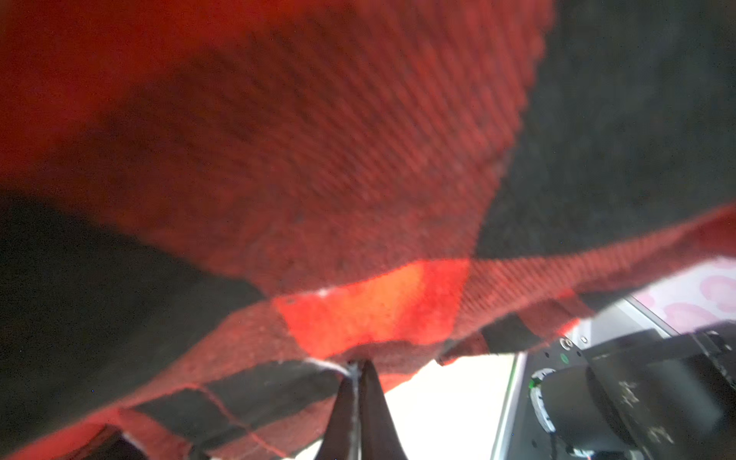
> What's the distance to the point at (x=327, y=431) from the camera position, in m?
0.063 metres
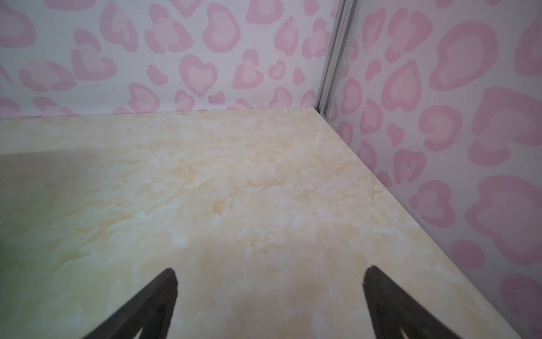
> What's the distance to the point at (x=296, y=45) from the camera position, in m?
0.402 metres
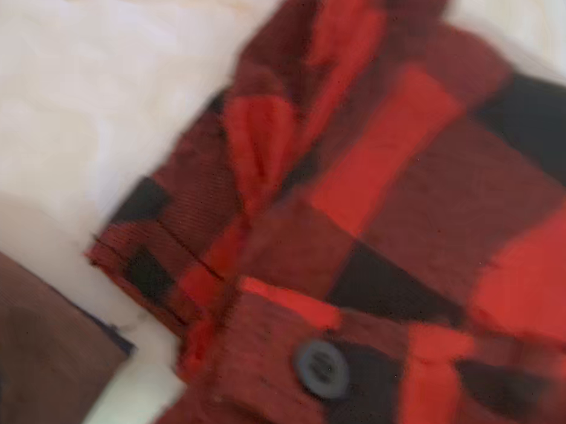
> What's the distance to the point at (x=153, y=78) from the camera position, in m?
0.115 metres
